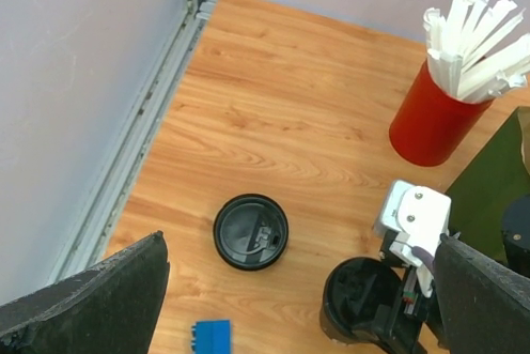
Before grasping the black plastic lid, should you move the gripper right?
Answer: No.
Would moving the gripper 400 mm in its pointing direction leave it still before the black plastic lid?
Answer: No.
